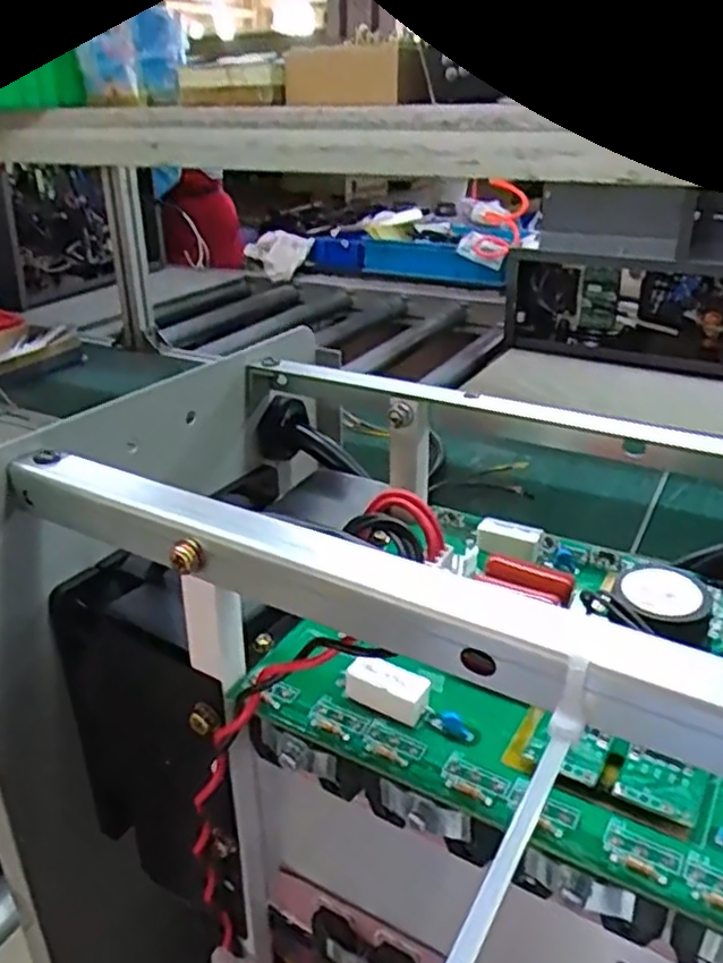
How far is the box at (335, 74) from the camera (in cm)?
79.0
